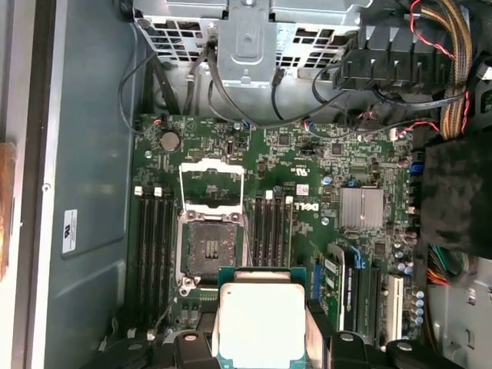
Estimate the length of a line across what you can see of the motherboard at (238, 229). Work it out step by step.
Actual size ≈ 30.5 cm
Edges: (129, 224), (415, 238)
Size in pixels = √((415 - 129)² + (238 - 224)²) = 286 px
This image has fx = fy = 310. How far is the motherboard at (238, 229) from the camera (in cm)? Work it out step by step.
Distance = focal length · actual size / size in pixels = 310 · 30.5 / 286 = 33.1 cm
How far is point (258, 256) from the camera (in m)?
0.325
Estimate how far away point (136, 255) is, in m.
0.324
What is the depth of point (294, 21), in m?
0.256
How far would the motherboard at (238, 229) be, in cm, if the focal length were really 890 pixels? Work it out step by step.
Distance = focal length · actual size / size in pixels = 890 · 30.5 / 286 = 94.9 cm
